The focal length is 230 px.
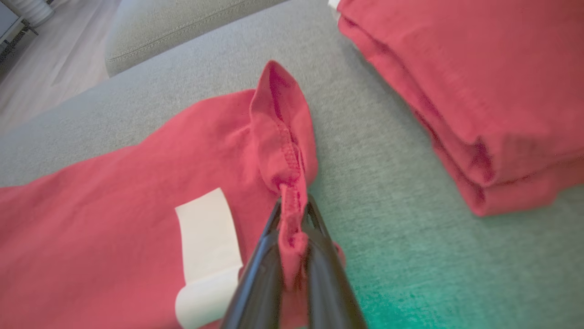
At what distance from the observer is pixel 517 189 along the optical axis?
0.082 meters

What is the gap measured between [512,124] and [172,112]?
0.191 m

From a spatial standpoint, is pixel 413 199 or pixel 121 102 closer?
pixel 413 199

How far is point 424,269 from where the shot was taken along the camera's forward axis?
0.289 feet

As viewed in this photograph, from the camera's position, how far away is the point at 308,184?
4.11 inches

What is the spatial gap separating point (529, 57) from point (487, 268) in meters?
0.085

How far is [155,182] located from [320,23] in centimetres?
17.0

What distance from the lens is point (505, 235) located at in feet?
0.284

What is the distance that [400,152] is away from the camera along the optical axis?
0.361 feet

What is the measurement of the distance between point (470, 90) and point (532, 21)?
0.132ft

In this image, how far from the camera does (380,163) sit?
0.360 ft

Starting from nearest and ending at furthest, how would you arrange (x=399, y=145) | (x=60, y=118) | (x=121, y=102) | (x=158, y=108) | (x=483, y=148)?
(x=483, y=148) → (x=399, y=145) → (x=158, y=108) → (x=121, y=102) → (x=60, y=118)

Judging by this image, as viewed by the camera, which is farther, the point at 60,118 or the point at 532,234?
the point at 60,118

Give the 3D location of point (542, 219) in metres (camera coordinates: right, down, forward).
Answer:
(0.101, 0.015, 0.086)

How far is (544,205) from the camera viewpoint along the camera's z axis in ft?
0.286

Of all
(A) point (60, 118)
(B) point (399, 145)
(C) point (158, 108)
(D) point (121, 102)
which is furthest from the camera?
(A) point (60, 118)

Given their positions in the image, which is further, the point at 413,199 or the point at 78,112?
the point at 78,112

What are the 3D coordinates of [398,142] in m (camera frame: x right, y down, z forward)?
(0.053, -0.020, 0.113)

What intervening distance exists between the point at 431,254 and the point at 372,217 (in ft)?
0.086

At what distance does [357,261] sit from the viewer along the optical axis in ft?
0.308

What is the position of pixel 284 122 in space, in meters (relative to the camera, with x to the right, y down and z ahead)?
(-0.004, -0.031, 0.116)

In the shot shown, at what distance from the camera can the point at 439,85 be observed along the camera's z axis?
9.3cm

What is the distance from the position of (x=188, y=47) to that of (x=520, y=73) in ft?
0.853
